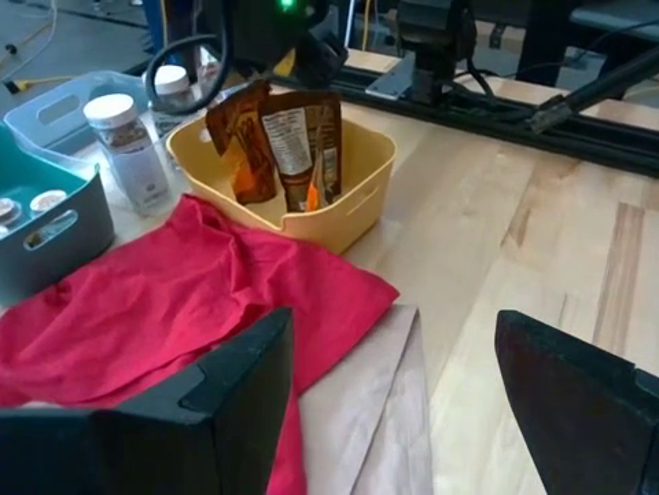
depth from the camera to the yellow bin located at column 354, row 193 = 376 millimeters.
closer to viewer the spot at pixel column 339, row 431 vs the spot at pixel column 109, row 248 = The spot at pixel column 339, row 431.
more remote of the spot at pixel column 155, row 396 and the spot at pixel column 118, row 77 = The spot at pixel column 118, row 77.
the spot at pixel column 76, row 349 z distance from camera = 344 millimeters.
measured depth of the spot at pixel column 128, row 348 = 348 millimeters.
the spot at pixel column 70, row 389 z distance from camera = 327 millimeters.
